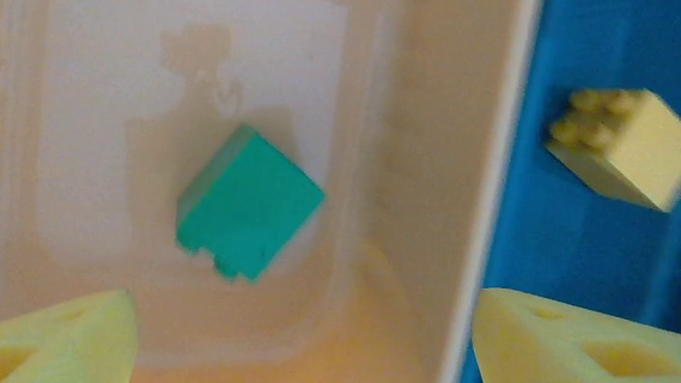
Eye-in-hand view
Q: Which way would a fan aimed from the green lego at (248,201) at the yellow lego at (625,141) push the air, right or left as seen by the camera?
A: Right
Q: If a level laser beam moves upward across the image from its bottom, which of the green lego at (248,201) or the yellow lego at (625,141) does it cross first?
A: The green lego
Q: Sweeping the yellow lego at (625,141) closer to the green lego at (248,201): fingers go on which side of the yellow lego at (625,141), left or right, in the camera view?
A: Right
